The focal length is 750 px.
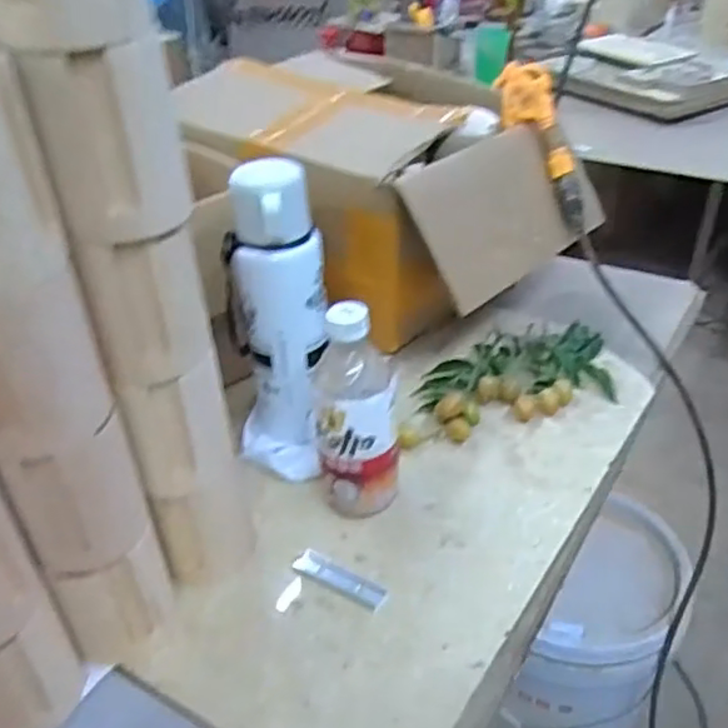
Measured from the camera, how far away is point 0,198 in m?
0.37

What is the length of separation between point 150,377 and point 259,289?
18.8 centimetres

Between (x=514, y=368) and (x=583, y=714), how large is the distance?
20.19 inches

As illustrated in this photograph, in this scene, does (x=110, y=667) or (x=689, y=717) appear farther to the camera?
(x=689, y=717)

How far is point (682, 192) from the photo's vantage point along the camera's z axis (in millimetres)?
2422

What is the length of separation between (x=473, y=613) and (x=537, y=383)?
0.29 meters

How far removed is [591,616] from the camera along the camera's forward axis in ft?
3.16

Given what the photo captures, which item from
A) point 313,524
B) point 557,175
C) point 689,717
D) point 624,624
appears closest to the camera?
point 313,524

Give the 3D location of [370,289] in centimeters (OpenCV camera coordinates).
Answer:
(0.8, -7.7, 79.8)

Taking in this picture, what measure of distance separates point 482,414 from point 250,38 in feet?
3.33

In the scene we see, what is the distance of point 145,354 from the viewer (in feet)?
1.56

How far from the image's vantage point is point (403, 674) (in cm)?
51.4

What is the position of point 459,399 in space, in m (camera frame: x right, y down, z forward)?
(0.095, 0.036, 0.728)

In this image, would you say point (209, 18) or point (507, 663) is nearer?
point (507, 663)

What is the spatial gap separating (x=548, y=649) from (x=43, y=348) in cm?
70.6

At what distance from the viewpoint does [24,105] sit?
37.8cm

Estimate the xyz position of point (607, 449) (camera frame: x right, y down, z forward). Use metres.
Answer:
(0.232, 0.082, 0.696)

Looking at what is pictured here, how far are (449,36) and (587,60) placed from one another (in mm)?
340

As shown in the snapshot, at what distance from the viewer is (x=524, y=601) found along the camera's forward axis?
558mm

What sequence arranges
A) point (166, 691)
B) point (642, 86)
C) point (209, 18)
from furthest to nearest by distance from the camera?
point (642, 86) > point (209, 18) > point (166, 691)

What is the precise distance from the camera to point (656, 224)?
2.47 meters

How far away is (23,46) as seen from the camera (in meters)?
0.37

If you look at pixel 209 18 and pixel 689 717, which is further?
pixel 209 18
